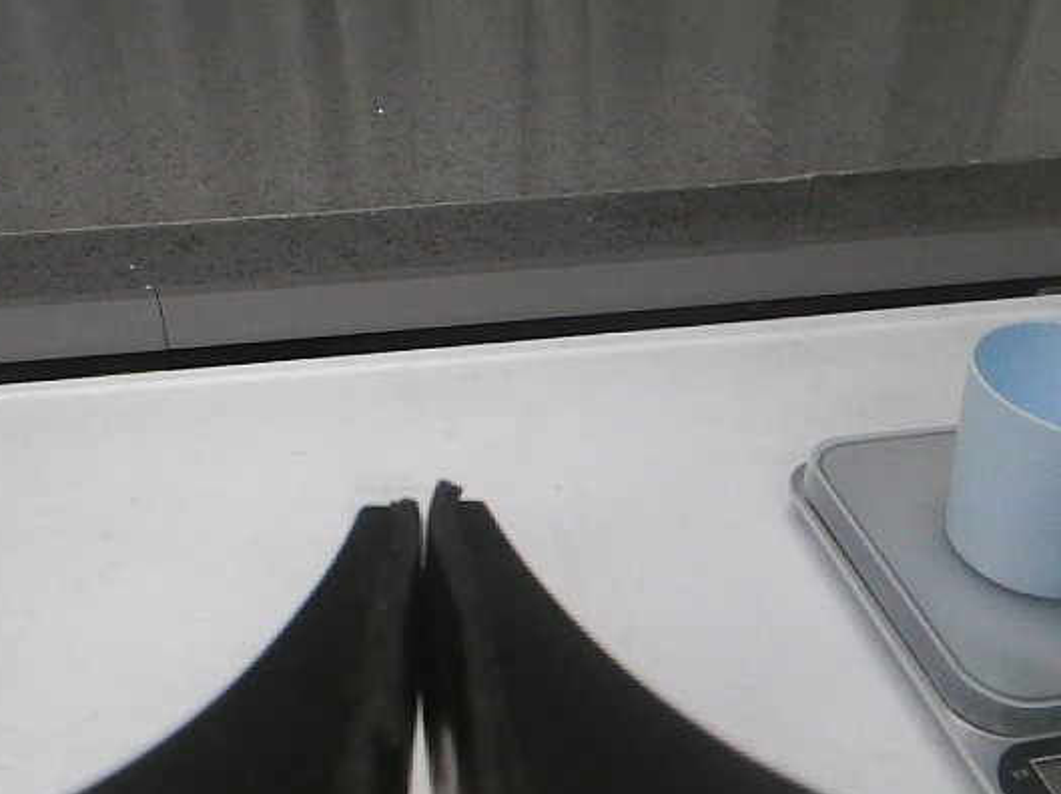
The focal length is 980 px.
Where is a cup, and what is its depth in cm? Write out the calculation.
Position in the image: (1005, 484)
Edges: (1002, 327), (1002, 584)
Apparent size = 584 - 327 = 257 px
Real size ≈ 9.4 cm
Depth = focal length * real size / apparent size = 980 * 9.4 / 257 = 35.8 cm
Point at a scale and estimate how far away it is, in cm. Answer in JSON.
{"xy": [977, 644], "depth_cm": 34.8}
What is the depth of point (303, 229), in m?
0.542
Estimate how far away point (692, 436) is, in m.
0.515
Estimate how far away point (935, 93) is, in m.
0.658
